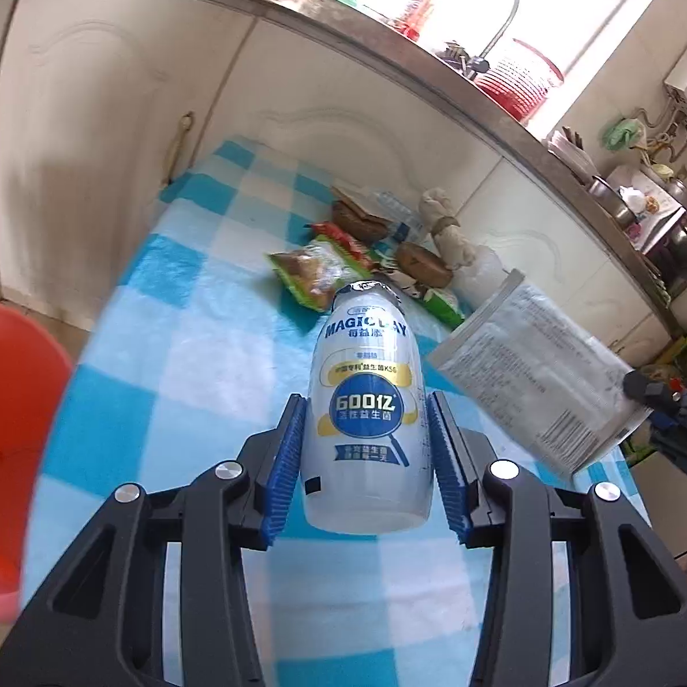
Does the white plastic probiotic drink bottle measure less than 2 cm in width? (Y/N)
N
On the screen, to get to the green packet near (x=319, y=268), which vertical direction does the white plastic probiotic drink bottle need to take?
Up
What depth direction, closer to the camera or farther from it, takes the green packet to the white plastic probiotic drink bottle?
Closer
